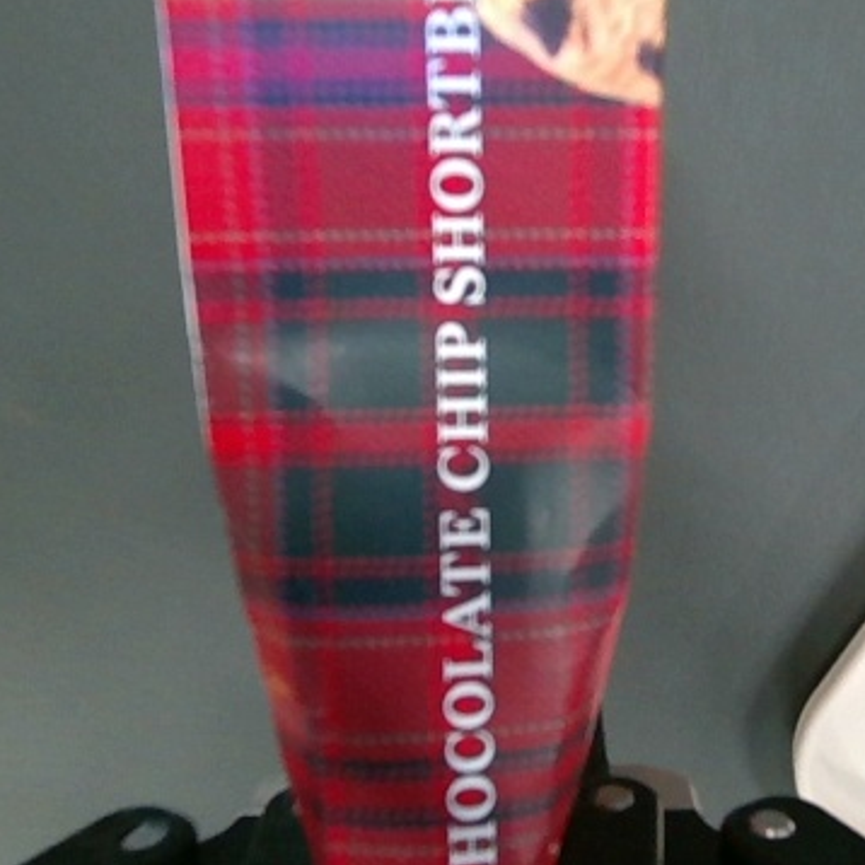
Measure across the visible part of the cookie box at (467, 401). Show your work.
Actual size ≈ 3.4 cm
Edges: (204, 401), (648, 401)
Apparent size = 648 - 204 = 444 px
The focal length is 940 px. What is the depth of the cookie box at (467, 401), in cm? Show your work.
Distance = focal length * actual size / apparent size = 940 * 3.4 / 444 = 7.2 cm
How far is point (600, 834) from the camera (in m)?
0.11
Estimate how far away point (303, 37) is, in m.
0.06
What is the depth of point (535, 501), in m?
0.07
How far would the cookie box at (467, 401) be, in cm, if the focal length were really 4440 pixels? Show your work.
Distance = focal length * actual size / apparent size = 4440 * 3.4 / 444 = 34.0 cm
